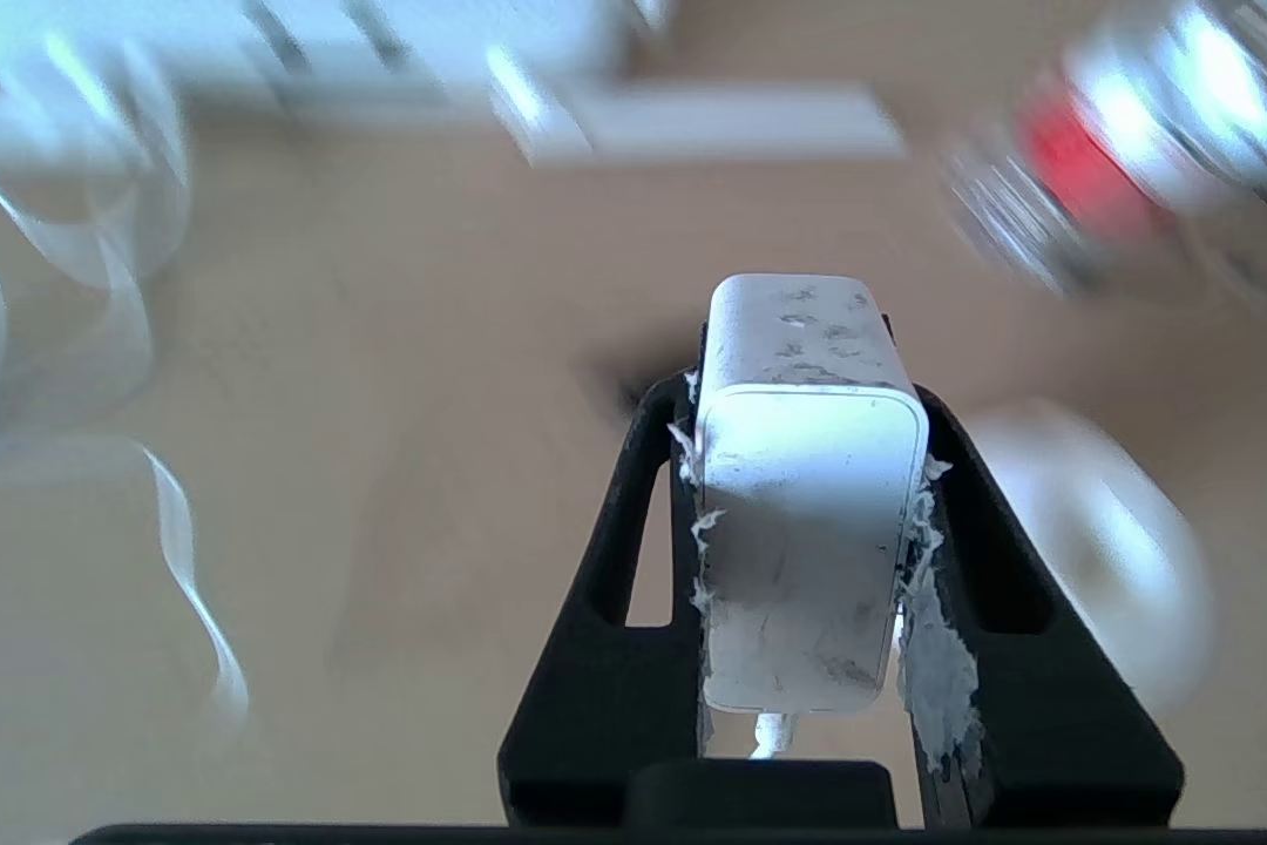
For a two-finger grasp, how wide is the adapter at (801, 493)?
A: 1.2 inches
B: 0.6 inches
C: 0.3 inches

A

